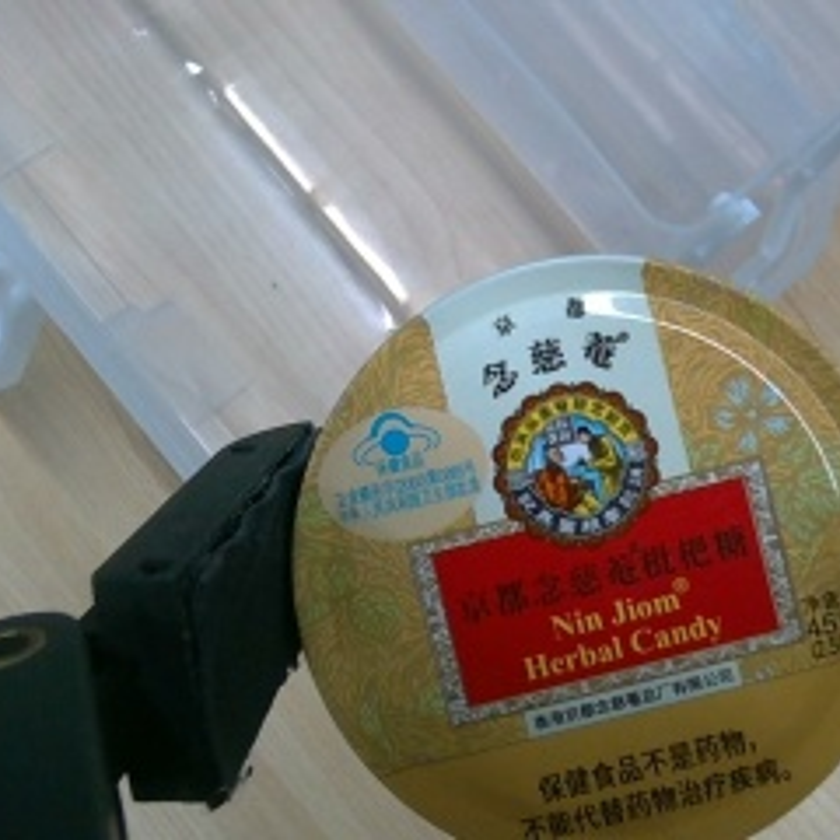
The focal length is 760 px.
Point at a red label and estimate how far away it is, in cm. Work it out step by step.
Location: (568, 614)
Endpoints: (450, 631), (759, 554)
Apparent size = √((759 − 450)² + (631 − 554)²) = 318 px
Physical size ≈ 3.4 cm
Depth = focal length × physical size / apparent size = 760 × 3.4 / 318 = 8.1 cm
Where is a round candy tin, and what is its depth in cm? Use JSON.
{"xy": [600, 551], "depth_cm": 8.0}
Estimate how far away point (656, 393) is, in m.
0.080
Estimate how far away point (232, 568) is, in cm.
7.1
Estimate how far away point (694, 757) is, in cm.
8.1
